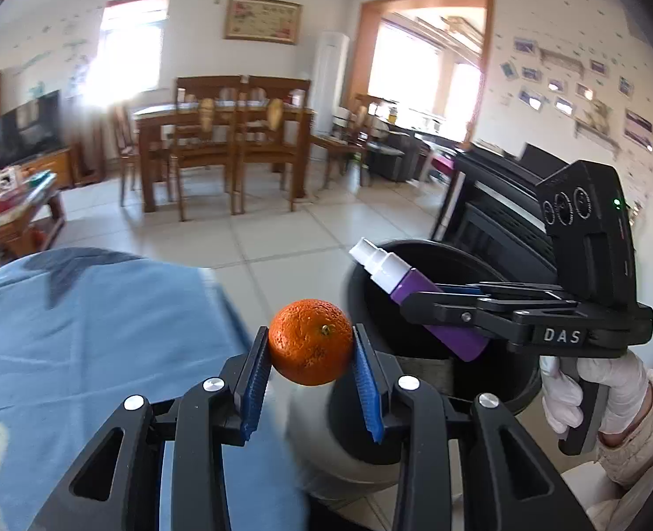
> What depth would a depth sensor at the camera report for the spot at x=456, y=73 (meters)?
3.41
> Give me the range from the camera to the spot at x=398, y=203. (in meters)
2.61
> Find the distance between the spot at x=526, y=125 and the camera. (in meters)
1.29
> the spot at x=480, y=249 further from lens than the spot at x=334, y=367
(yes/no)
yes
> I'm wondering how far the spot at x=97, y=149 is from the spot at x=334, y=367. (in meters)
3.35
